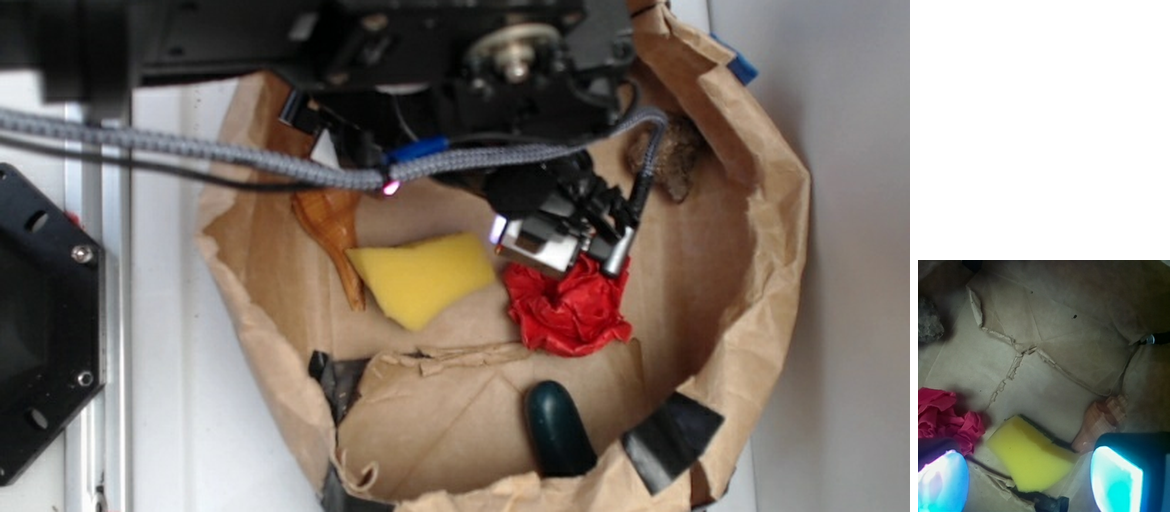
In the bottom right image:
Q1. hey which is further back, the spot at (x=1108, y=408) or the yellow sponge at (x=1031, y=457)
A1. spot at (x=1108, y=408)

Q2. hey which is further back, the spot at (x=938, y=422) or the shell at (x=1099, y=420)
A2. shell at (x=1099, y=420)

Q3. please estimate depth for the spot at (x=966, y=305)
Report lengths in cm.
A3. 14.4

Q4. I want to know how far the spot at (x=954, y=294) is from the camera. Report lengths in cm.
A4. 14.0

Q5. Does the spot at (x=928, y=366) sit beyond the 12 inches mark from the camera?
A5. No

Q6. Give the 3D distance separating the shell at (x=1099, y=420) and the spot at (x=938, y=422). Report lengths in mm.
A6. 115

